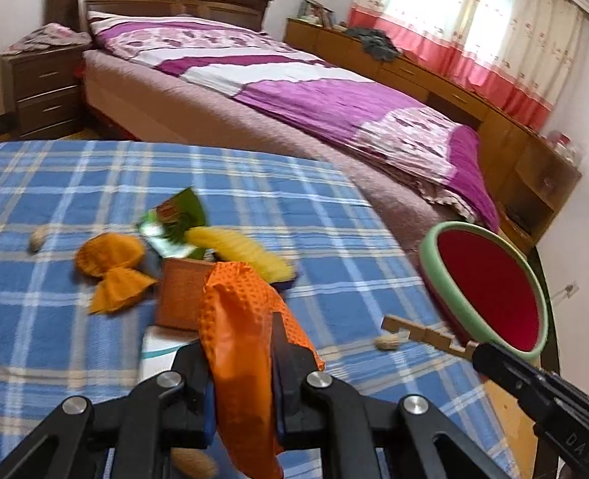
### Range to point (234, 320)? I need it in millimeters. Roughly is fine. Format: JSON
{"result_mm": 88}

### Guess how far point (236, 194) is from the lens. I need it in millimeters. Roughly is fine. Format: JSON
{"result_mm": 370}

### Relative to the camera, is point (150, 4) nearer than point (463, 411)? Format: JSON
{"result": false}

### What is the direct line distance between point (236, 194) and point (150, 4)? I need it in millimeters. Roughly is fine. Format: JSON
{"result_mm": 2021}

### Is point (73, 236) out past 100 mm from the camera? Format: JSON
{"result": true}

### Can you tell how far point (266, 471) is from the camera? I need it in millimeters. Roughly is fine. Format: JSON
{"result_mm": 79}

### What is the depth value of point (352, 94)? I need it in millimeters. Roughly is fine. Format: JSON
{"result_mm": 1385}

